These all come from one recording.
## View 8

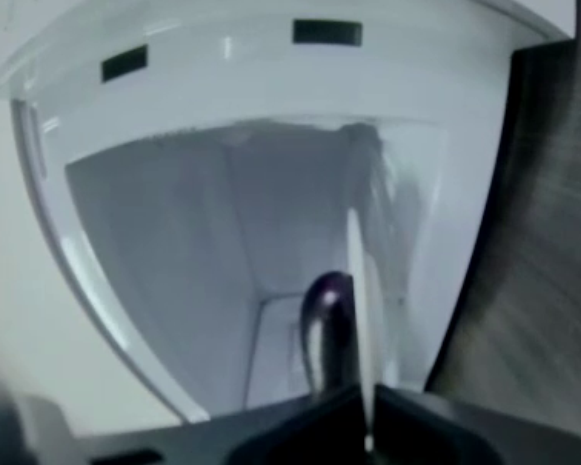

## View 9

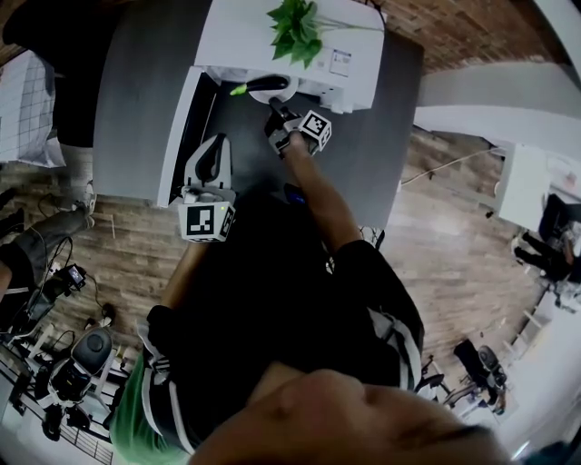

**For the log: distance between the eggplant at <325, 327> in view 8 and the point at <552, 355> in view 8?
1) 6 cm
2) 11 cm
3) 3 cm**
2

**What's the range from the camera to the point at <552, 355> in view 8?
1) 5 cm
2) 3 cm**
1

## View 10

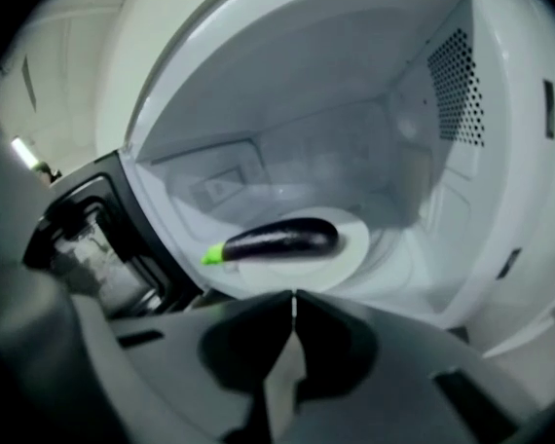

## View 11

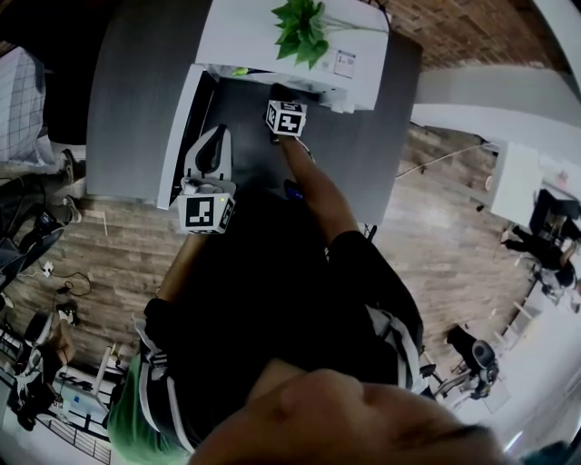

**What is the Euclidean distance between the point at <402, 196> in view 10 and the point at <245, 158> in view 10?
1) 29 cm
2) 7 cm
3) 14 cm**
1

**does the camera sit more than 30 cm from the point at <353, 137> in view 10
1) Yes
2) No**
2

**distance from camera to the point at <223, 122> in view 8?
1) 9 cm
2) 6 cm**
1

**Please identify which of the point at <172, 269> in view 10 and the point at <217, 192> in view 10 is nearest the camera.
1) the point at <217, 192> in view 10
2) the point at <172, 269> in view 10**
2

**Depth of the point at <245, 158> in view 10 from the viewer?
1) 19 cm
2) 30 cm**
2

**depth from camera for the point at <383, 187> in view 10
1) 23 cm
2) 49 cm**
1

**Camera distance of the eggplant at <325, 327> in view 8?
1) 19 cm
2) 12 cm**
2

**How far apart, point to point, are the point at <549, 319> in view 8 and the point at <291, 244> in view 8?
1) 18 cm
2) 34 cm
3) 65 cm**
2

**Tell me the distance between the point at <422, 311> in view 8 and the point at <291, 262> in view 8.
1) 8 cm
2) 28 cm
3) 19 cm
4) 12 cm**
2

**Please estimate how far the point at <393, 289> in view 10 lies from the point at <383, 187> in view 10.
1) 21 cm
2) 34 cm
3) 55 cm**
1

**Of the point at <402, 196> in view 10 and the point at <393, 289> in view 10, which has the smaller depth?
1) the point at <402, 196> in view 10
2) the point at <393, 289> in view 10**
2

